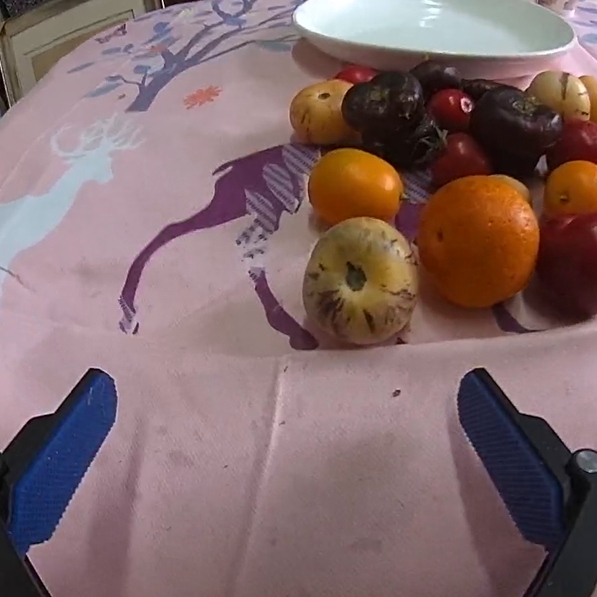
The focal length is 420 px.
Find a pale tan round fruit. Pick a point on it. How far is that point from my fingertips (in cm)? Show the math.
Where the fingertips would meet: pixel (284, 366), depth ≈ 13.1 cm
Pale tan round fruit: pixel (360, 283), depth ≈ 12.6 cm
Forward = object depth - fingertip depth = 12.6 - 13.1 = -0.5 cm
Right of the fingertips ≈ 2.3 cm
Down from the fingertips ≈ -2.7 cm
Straight-line distance = √(forward² + right² + down²) = √((-0.5)² + 2.3² + (-2.7)²) = 3.6 cm
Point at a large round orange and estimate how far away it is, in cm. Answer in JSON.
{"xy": [477, 241], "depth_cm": 12.2}
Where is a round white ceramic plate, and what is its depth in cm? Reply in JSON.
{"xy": [386, 27], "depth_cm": 35.5}
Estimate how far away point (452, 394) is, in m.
0.12
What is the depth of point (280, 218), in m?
0.20
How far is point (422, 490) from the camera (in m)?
0.10
